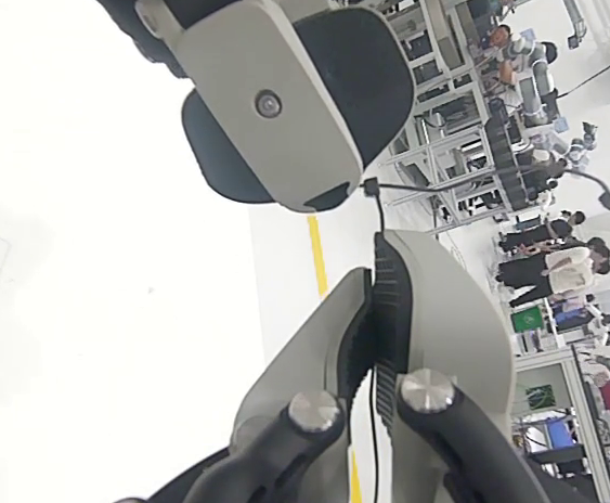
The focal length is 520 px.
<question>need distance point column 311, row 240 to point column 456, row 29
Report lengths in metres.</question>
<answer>2.610</answer>
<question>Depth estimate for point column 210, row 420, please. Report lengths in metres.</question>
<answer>0.551</answer>
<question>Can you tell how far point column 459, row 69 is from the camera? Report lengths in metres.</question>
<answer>3.987</answer>
